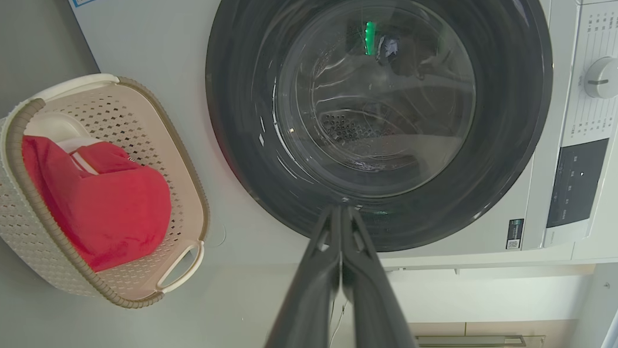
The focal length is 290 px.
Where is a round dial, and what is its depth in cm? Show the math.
Location: (607, 77)
Opposite edges: (601, 98), (611, 57)
Size in pixels = √((611 − 601)² + (98 − 57)²) = 42 px
Physical size ≈ 5.9 cm
Depth = focal length × physical size ÷ size in pixels = 290 × 5.9 ÷ 42 = 40.7 cm
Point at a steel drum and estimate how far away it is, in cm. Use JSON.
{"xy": [350, 128], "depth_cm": 47.6}
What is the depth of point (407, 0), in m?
0.38
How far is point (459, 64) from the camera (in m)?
0.40
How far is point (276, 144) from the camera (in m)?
0.45
